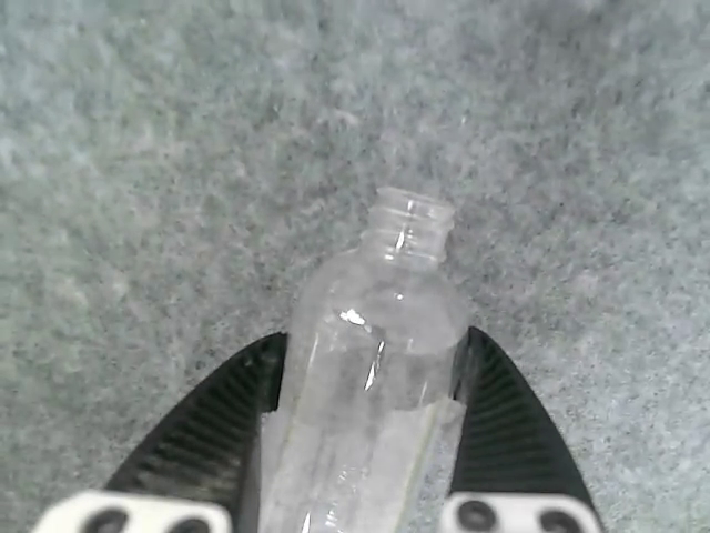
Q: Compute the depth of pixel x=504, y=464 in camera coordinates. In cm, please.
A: The depth is 8.7 cm.
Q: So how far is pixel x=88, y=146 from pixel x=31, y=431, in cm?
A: Estimated: 8.7 cm.
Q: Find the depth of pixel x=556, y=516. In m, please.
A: Pixel x=556, y=516 sits about 0.075 m away.
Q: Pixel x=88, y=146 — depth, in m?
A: Approximately 0.130 m.
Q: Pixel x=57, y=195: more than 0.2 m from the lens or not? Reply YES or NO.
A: NO.
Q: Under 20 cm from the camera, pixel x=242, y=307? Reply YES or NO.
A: YES.
